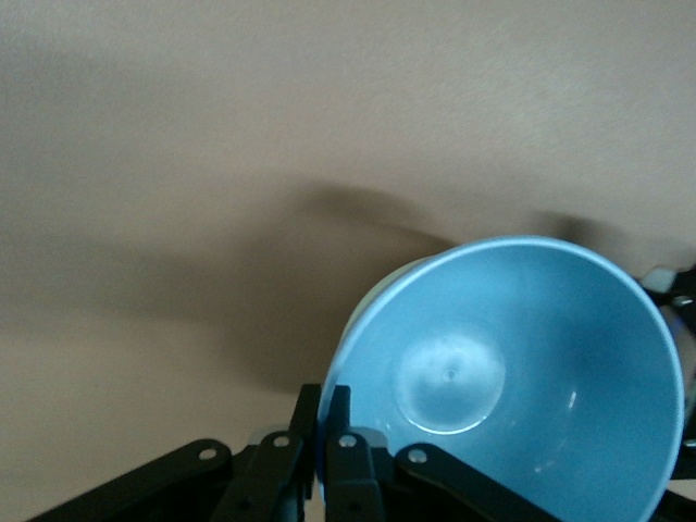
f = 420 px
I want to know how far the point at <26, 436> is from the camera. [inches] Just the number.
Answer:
10.2
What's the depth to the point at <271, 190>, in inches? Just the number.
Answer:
8.7
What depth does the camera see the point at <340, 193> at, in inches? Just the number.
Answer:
8.9
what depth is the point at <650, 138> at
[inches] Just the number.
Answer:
9.2
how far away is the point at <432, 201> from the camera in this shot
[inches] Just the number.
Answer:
9.2
